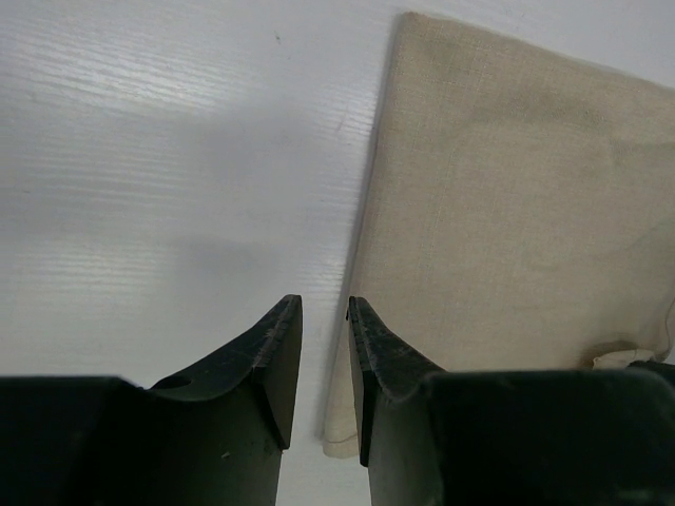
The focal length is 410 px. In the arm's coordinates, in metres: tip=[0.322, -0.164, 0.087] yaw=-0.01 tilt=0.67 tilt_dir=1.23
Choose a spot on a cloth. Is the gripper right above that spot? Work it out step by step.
Cloth: pixel (517, 248)
Spot straight below the gripper: (293, 253)
Gap right in the image ≈ 0.138 m
Gap up in the image ≈ -0.006 m
Image right, in the arm's axes = (cos(yaw), sin(yaw)) = (cos(-0.01), sin(-0.01)) = (1.000, -0.010)
Image up, in the arm's axes = (-sin(yaw), cos(yaw)) = (0.010, 1.000)
Move = gap right × image right + gap up × image up = 0.138 × (1.000, -0.010) + (-0.006) × (0.010, 1.000) = (0.138, -0.007) m
New position = tip + move = (0.322, -0.164) + (0.138, -0.007) = (0.460, -0.171) m
Distance to move = √(0.138² + (-0.007)²) = 0.138 m
Lined up (within 0.02 m)? 0.138 ≥ 0.02, so no
